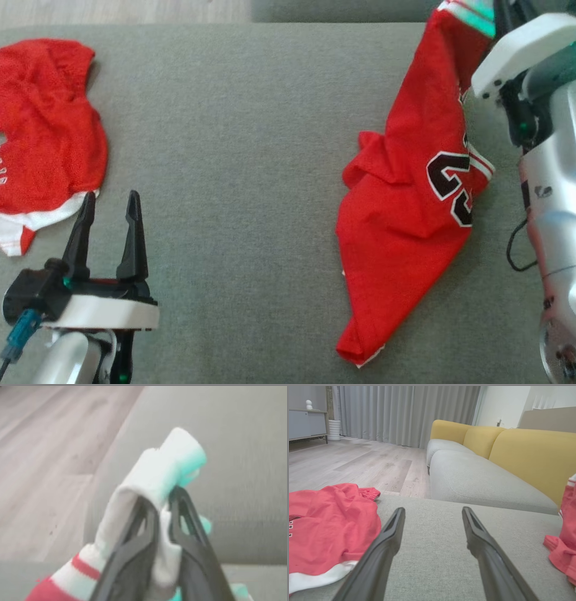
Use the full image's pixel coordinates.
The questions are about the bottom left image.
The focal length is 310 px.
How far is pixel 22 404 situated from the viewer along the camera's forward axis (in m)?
2.20

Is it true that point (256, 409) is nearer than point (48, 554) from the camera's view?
Yes

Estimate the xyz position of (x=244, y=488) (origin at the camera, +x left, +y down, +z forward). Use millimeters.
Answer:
(-154, -8, 458)

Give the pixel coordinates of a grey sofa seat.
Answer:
(276, 460)

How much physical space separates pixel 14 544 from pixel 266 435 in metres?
0.84

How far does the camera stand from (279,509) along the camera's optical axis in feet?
1.40

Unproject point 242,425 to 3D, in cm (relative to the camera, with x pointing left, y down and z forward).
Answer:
(-19.2, -13.3, 57.7)

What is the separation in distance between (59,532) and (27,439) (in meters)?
0.86

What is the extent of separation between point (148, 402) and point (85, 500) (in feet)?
1.51

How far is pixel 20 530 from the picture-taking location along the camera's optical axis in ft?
3.51

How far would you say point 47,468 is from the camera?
4.515 feet

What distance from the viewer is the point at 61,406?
6.536ft

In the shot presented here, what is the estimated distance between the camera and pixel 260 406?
0.63 metres

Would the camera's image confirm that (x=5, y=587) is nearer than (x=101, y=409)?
Yes

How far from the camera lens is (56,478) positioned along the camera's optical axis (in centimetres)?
129.0

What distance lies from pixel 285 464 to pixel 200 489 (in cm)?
14.3

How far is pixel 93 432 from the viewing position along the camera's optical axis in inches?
61.95
